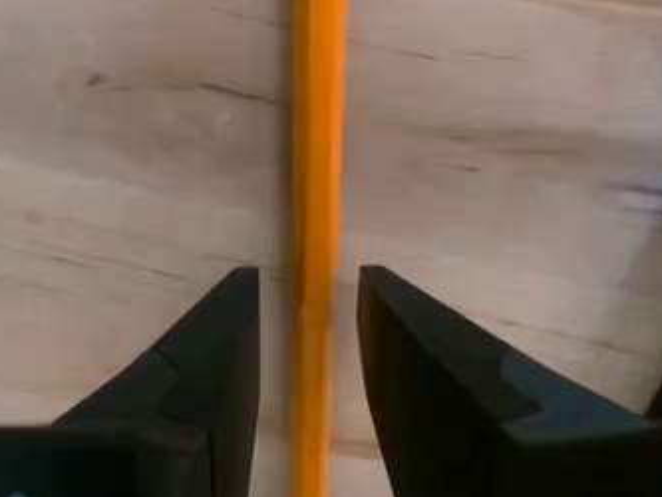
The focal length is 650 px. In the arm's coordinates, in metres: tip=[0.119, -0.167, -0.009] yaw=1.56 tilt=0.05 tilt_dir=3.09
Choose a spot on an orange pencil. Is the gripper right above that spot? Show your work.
Orange pencil: at (311, 20)
Going straight down, the gripper lands at: (312, 273)
Gap right in the picture ≈ -0.001 m
Gap up in the picture ≈ 0.044 m
Picture right, in the arm's axes = (cos(yaw), sin(yaw)) = (cos(1.56), sin(1.56)) = (0.011, 1.000)
Picture up, in the arm's axes = (-sin(yaw), cos(yaw)) = (-1.000, 0.011)
Move = gap right × picture right + gap up × picture up = -0.001 × (0.011, 1.000) + 0.044 × (-1.000, 0.011) = (-0.044, -0.001) m
Goal = tip + move = (0.119, -0.167) + (-0.044, -0.001) = (0.075, -0.168) m
Length of the move = √((-0.044)² + (-0.001)²) = 0.044 m
Lined up (within 0.02 m)? 0.044 ≥ 0.02, so no
